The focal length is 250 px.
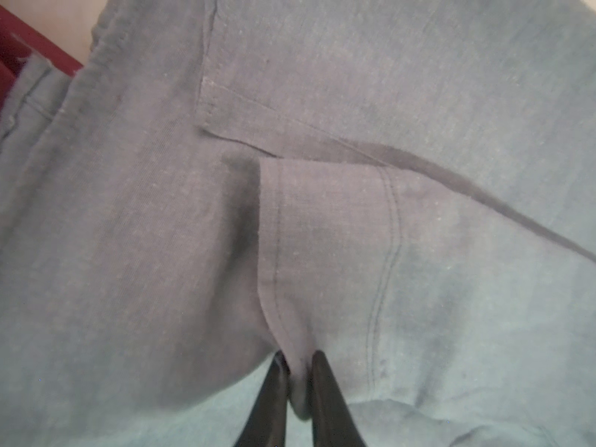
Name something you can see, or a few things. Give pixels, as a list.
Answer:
- stitched band [325, 248]

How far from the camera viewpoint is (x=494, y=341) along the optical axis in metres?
0.117

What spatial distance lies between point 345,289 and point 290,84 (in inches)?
3.21

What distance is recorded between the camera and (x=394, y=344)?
4.49 inches

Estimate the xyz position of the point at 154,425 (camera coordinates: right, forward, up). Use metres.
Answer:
(-0.060, 0.104, -0.079)

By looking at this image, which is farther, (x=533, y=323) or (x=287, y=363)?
(x=533, y=323)

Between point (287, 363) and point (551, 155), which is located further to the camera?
point (551, 155)

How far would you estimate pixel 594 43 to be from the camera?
0.113 m

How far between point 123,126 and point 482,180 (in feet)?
0.500

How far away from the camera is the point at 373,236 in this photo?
10.1 centimetres

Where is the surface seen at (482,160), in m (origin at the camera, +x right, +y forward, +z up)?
(0.085, 0.115, 0.027)

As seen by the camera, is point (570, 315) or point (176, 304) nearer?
point (176, 304)

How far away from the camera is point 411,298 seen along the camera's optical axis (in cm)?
11.2

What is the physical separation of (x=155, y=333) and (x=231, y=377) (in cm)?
3.7

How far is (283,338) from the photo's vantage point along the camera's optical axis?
4.05 inches

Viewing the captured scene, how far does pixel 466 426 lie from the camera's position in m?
0.128

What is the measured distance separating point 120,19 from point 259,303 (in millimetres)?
111

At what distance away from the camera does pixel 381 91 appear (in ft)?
0.348
